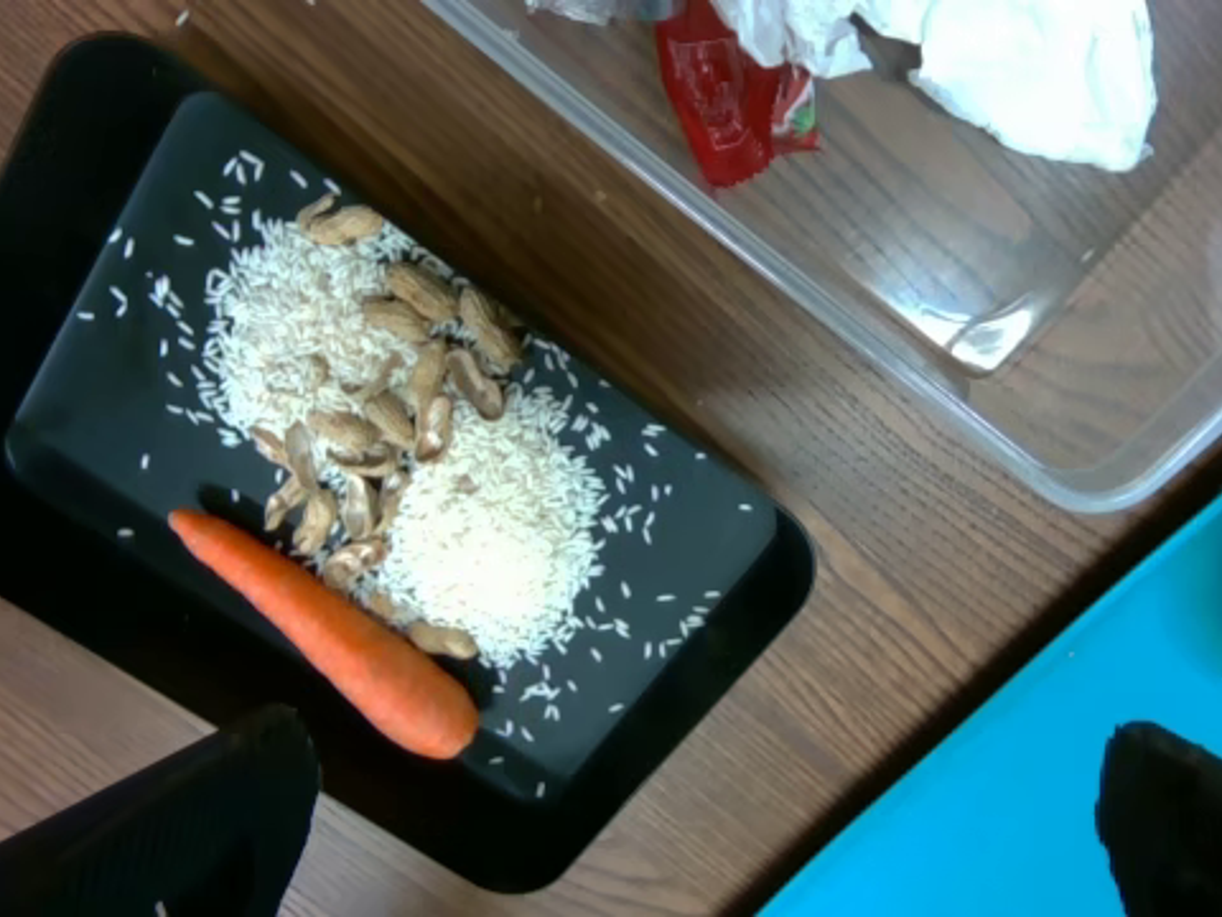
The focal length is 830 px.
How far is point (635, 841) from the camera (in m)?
0.350
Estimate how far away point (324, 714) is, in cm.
31.8
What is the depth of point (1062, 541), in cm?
30.5
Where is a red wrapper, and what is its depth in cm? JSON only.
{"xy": [744, 105], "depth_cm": 23.1}
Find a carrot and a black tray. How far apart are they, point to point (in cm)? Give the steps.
Carrot: pixel (411, 699), depth ≈ 30.3 cm
Black tray: pixel (133, 131), depth ≈ 26.3 cm
Difference across the image ≈ 20.8 cm
Depth difference = 30.3 - 26.3 = 4.0 cm
Straight-line distance = √(difference across the image² + depth difference²) = √(20.8² + 4.0²) = 21.2 cm
